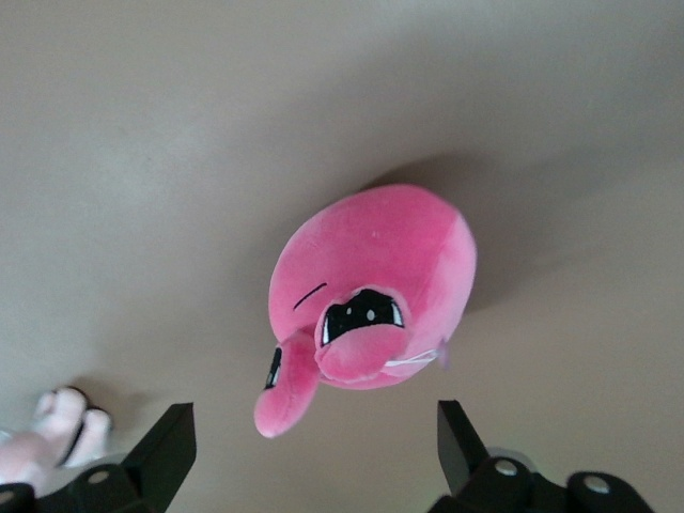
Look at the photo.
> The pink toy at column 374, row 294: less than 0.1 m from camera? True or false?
false
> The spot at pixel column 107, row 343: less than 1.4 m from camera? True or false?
true
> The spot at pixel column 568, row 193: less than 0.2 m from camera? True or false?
false
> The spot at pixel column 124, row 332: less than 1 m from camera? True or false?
true
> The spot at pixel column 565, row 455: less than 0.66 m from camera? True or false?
true
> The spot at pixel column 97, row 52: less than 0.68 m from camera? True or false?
true
